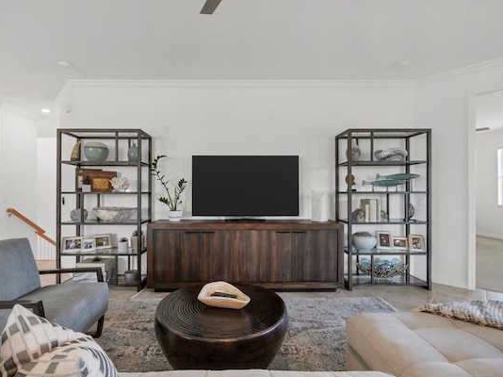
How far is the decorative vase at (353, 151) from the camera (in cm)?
328.8
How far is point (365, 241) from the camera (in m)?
3.172
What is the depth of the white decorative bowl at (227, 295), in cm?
168.8
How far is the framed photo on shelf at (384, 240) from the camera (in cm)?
329.9
